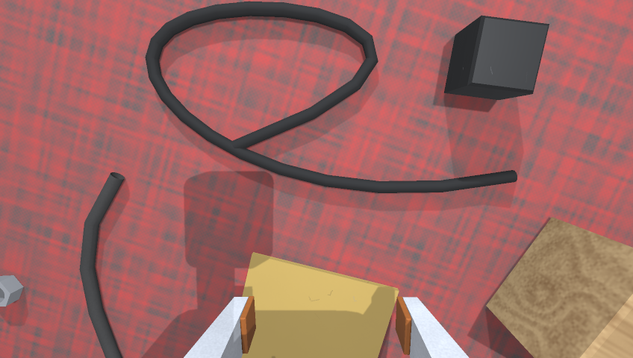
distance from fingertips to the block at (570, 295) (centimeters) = 9.2
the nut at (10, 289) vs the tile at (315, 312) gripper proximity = tile
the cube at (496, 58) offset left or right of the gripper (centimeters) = right 6.0
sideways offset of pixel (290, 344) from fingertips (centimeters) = left 1.7
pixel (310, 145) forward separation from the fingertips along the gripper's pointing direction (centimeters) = 2.5
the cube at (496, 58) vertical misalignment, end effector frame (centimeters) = up 10.0
